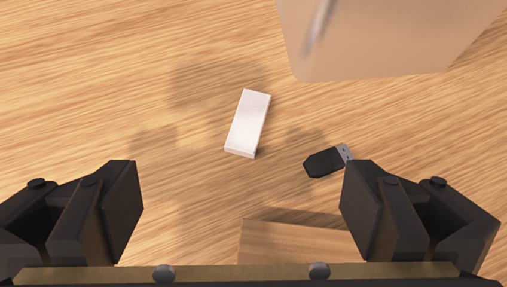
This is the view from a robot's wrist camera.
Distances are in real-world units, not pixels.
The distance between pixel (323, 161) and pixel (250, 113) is 6.2 cm.
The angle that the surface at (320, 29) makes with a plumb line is 0°.
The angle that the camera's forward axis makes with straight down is 25°.
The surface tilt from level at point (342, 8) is 90°.
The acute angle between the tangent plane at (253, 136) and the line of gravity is 90°.
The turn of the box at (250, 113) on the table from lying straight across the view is 75°.
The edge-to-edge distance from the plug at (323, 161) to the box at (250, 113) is 3.4 cm.
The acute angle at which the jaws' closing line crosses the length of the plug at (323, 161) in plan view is 22°.
